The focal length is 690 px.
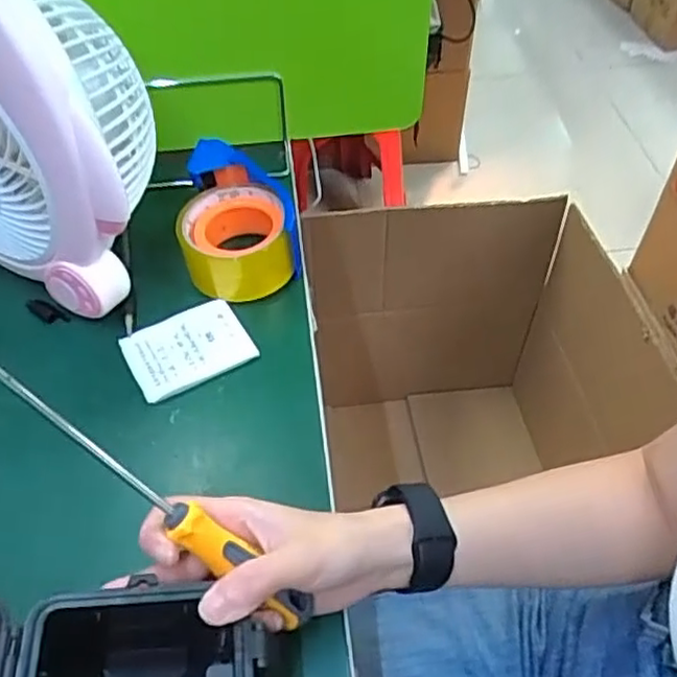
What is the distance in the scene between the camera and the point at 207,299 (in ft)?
1.80

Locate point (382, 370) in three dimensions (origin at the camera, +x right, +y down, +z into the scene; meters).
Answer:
(0.079, 0.056, 1.219)

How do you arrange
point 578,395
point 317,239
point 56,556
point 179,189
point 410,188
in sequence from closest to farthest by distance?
point 56,556
point 179,189
point 317,239
point 578,395
point 410,188

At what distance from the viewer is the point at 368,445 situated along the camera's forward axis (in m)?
1.33

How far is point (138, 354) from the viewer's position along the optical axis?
508 millimetres

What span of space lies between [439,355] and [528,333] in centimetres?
15.5

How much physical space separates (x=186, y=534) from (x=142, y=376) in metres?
0.19

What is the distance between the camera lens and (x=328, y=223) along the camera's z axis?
3.143ft

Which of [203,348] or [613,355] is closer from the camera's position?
[203,348]

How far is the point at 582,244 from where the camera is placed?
103.8cm

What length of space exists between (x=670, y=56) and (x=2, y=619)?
2015mm

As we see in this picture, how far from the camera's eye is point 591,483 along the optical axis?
435mm

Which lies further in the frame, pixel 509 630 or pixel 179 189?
pixel 179 189

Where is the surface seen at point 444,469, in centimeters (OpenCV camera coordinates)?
(21.2, 26.1, 137.1)

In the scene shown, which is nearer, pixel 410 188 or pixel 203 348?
pixel 203 348

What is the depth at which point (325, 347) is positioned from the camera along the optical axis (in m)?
1.17

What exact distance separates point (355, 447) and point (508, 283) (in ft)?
1.47

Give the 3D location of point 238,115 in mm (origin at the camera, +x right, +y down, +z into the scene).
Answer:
(-98, -220, 674)

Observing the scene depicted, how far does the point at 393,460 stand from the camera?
1.36 metres

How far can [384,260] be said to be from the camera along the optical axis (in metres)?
1.02

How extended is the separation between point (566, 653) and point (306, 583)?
0.24 metres

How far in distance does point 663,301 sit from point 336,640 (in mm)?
840

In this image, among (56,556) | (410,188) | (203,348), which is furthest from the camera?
(410,188)
